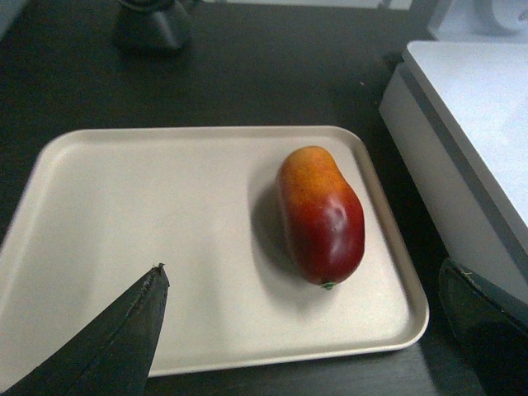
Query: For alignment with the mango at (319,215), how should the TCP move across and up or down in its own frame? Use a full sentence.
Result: The sideways and vertical offset from the gripper's axis to the mango at (319,215) is 1 inch right and 2 inches down.
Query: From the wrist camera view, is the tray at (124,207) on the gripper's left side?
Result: Yes.
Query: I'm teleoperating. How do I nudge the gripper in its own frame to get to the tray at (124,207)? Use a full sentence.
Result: The hand-frame displacement from the fingertips to the tray at (124,207) is 5 inches left, 3 inches down and 6 inches forward.
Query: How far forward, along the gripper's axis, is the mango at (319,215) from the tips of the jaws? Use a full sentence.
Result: Measured along the approach axis, the fingertips are short of the mango at (319,215) by 4 inches.
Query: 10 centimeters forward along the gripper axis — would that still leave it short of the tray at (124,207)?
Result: Yes.
